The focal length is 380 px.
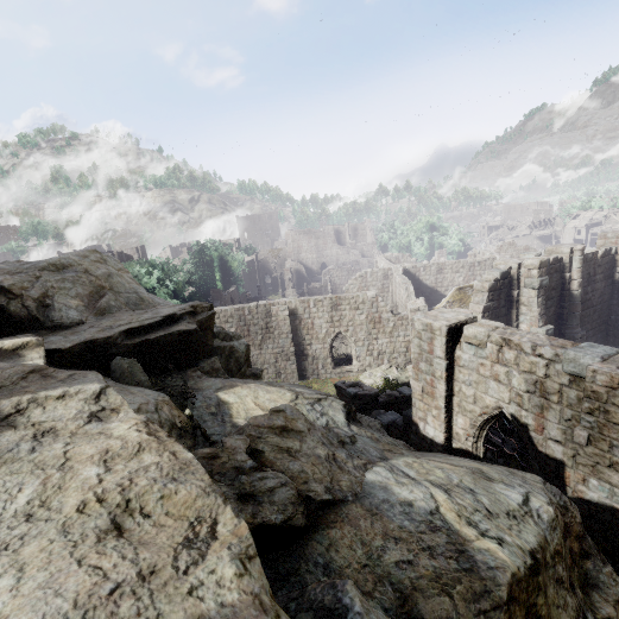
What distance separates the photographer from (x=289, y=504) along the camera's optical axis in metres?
4.65

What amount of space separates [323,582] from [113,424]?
2421mm

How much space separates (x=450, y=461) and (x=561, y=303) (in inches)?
771

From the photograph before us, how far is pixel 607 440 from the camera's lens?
758 cm

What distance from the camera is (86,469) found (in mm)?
2861

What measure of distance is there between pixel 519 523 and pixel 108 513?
4.78m

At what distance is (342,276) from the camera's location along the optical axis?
189 ft

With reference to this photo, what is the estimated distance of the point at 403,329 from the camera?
93.8 ft

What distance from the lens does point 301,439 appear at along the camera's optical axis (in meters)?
5.73

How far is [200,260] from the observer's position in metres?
51.4

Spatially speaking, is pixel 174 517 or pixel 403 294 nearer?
pixel 174 517

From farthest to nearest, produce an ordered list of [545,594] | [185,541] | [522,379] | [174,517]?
[522,379] → [545,594] → [174,517] → [185,541]

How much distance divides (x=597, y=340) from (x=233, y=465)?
27121 millimetres

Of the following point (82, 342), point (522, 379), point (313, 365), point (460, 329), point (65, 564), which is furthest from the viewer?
point (313, 365)

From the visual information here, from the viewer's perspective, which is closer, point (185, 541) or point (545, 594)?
point (185, 541)

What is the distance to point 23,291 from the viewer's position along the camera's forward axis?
9271 mm

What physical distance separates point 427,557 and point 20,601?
3.89 metres

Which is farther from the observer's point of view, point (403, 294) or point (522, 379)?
point (403, 294)

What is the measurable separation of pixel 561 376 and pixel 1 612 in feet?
31.5

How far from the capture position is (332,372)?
29732mm

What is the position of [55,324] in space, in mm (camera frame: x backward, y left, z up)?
(-9383, 6539, -408)

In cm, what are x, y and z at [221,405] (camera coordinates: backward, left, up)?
(-823, 195, -214)

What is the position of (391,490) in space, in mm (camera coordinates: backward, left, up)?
(-5219, -1115, -2488)
